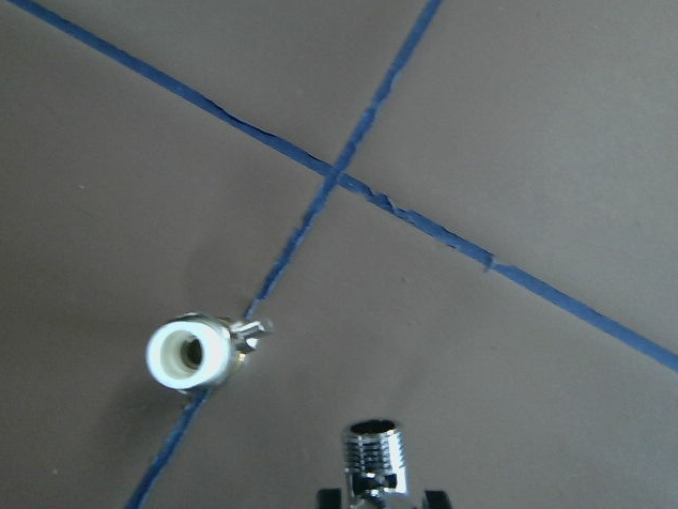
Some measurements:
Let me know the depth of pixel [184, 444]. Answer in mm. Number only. 329
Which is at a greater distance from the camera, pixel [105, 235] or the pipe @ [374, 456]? pixel [105, 235]
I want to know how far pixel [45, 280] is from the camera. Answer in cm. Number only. 35.0
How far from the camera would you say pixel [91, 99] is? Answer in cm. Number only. 37.2
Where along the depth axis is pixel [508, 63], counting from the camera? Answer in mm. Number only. 369
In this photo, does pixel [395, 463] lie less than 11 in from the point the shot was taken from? yes
